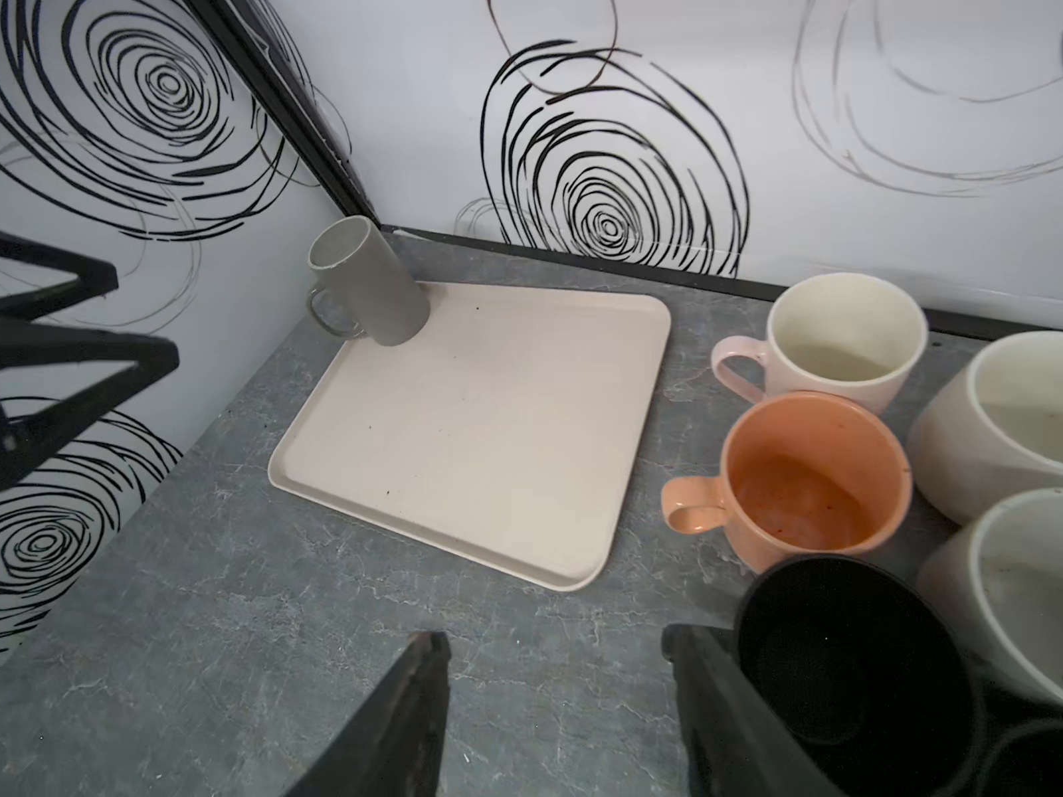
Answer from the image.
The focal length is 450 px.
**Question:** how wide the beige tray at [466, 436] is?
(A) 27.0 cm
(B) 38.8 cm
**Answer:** A

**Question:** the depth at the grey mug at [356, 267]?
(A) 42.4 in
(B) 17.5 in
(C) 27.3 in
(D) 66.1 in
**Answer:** B

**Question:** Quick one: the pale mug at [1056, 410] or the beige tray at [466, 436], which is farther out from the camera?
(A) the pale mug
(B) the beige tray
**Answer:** B

